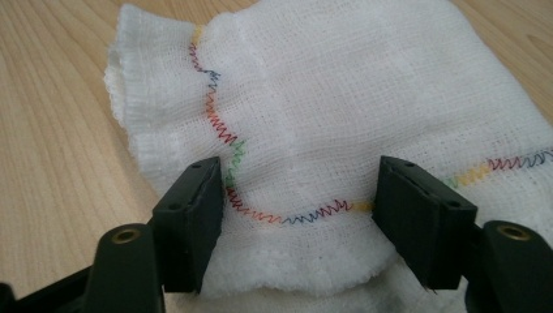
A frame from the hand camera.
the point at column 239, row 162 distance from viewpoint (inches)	3.8
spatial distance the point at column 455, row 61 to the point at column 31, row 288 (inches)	6.9
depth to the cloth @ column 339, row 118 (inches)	3.9
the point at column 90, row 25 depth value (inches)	6.1
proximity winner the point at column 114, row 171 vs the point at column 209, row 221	point at column 209, row 221
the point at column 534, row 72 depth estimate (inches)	5.6
